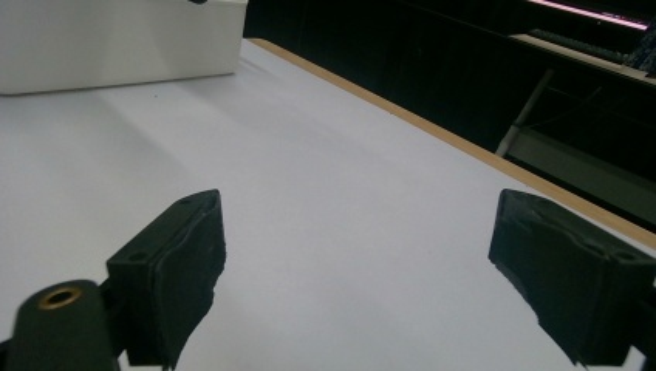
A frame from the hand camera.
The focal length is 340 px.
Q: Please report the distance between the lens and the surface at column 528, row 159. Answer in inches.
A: 61.7 inches.
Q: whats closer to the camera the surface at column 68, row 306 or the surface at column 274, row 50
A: The surface at column 68, row 306.
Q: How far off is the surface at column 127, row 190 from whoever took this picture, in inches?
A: 9.6 inches.
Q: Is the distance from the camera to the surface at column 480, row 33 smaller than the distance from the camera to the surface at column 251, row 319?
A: No.
